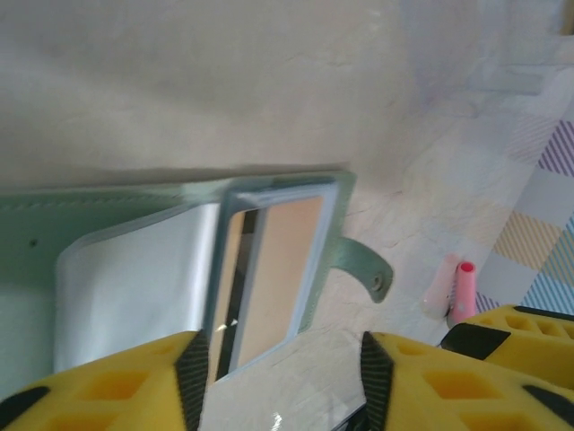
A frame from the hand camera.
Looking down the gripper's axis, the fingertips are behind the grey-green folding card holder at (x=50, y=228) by 0.6 in.
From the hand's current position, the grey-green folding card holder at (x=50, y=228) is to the left.
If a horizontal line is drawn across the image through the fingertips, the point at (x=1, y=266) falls above it.
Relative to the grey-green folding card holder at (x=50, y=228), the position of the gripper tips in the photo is lower.
